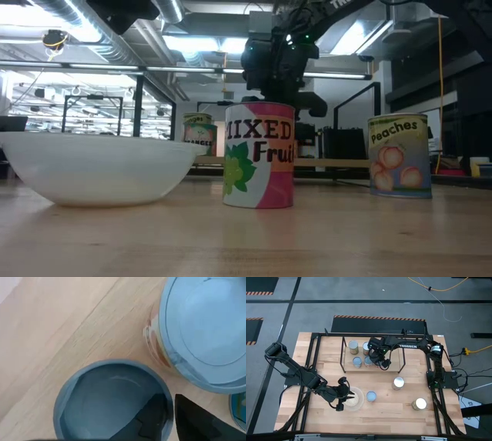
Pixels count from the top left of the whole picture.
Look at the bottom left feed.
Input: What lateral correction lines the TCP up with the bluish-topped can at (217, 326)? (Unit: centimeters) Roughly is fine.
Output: Right: 2 cm.
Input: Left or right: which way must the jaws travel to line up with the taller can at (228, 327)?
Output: Right.
